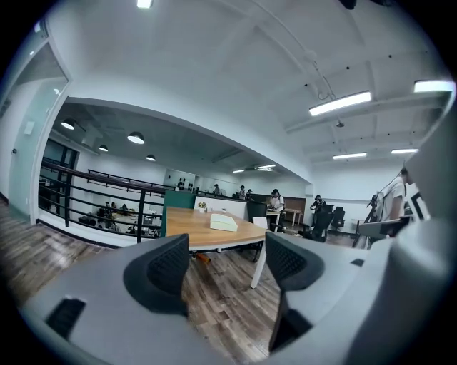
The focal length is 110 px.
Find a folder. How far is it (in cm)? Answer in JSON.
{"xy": [223, 223], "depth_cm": 90.9}
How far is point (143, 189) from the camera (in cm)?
130.2
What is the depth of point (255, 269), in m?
1.347
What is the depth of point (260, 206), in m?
2.219
